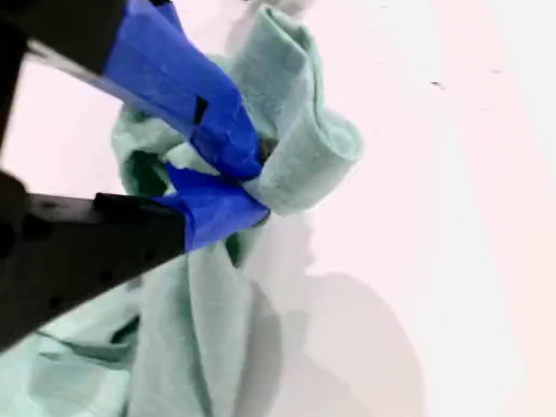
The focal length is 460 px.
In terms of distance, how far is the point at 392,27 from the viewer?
25.1cm

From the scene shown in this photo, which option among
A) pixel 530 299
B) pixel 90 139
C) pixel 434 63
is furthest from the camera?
pixel 90 139

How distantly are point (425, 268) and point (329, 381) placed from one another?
61 mm

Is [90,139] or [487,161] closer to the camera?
[487,161]

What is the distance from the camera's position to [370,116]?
0.230m

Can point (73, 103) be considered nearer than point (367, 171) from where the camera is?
No

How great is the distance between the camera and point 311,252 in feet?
0.695

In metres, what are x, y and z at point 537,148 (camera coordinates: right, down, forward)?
(0.106, -0.027, 0.181)

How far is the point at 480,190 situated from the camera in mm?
185

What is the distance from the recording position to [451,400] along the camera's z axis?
15.8 centimetres

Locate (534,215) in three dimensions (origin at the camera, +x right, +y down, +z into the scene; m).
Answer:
(0.098, 0.003, 0.170)

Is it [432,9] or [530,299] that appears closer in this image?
[530,299]

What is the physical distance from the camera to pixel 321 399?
0.596 ft

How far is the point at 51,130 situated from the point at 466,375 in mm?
350

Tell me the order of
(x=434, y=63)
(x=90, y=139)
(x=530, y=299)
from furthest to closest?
(x=90, y=139) → (x=434, y=63) → (x=530, y=299)

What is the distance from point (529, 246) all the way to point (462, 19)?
13.9 centimetres

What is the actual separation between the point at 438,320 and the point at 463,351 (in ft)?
0.046

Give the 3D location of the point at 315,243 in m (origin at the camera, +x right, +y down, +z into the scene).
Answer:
(0.018, 0.018, 0.213)

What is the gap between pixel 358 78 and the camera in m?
0.247

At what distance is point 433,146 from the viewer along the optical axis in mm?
205

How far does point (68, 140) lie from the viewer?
1.181ft

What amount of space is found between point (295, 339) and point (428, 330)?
5.6 cm

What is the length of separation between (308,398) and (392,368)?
0.118 feet
